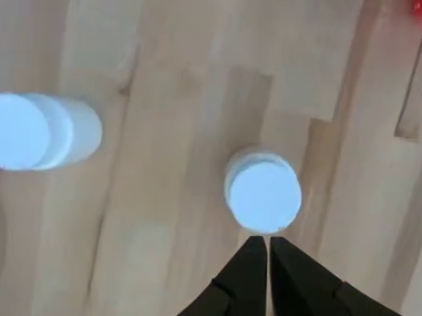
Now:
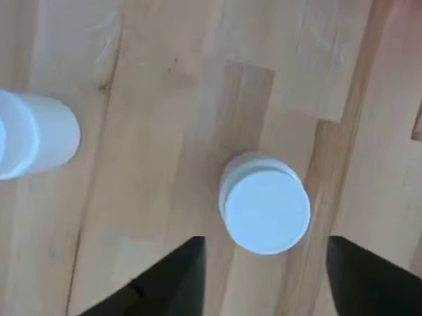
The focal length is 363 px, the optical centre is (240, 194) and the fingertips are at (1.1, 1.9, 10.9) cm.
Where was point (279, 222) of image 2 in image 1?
[276, 208]
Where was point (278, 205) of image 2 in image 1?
[275, 192]
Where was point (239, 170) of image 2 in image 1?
[242, 162]
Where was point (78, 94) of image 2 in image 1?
[101, 97]
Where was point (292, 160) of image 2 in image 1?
[288, 154]
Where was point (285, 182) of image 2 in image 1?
[280, 173]
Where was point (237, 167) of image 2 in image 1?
[240, 160]
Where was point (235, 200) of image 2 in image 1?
[238, 188]
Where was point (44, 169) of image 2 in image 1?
[73, 161]
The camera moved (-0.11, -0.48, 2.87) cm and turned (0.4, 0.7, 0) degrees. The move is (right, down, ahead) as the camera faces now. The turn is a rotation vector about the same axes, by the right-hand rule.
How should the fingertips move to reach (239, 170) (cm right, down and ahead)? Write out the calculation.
In image 1: (242, 162)
Lens distortion: small
With the camera's turn undone = (242, 162) rotated by (-0.4, -0.7, 0) degrees = (238, 165)
Disparity in y = 165 - 170 = -5 px, too small to triangulate
Depth by eye ≈ 16.8 cm
Right of the camera = (x - centre x) * depth / focal length = (239 - 240) * 16.8 / 363 = 0.0 cm
Down from the camera = (y - centre y) * depth / focal length = (170 - 194) * 16.8 / 363 = -1.1 cm
Offset = (right, down, depth) - fingertips = (0.0, -1.1, 16.8) - (1.1, 1.9, 10.9) = (-1.1, -3.0, 5.9) cm
Would closing now pinch that exact spot? no
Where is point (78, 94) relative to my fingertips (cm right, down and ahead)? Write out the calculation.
In image 1: (101, 97)
Lens distortion: small, but the parallax is too slight for a reliable depth
Depth by eye ≈ 20.4 cm
Right of the camera = (x - centre x) * depth / focal length = (78 - 240) * 20.4 / 363 = -9.1 cm
Down from the camera = (y - centre y) * depth / focal length = (94 - 194) * 20.4 / 363 = -5.6 cm
Offset = (right, down, depth) - fingertips = (-9.1, -5.6, 20.4) - (1.1, 1.9, 10.9) = (-10.2, -7.5, 9.5) cm
Would closing now pinch that exact spot? no
